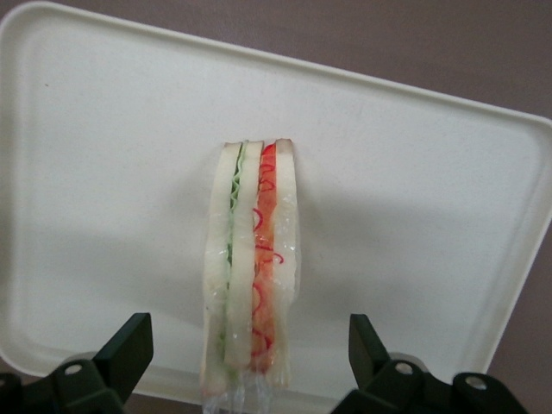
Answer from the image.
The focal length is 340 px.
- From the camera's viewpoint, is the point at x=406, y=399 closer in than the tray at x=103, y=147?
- Yep.
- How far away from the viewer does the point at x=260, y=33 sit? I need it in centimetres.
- 21.2 centimetres.
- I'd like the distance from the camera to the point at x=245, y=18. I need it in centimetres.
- 21.0 centimetres.
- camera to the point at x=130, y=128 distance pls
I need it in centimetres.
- 22.6 centimetres.
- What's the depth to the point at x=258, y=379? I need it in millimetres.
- 174 millimetres.
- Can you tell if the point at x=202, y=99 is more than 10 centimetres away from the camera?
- Yep.
